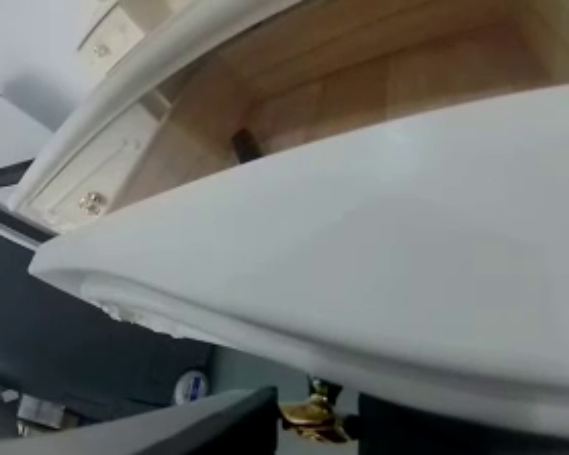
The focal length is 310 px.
1. the depth at the point at <293, 281>?
0.079 m
2. depth of the point at <420, 400>
0.067 m
3. Is the point at <72, 105> farther from the camera than the point at <84, 246>? Answer yes or no.
yes
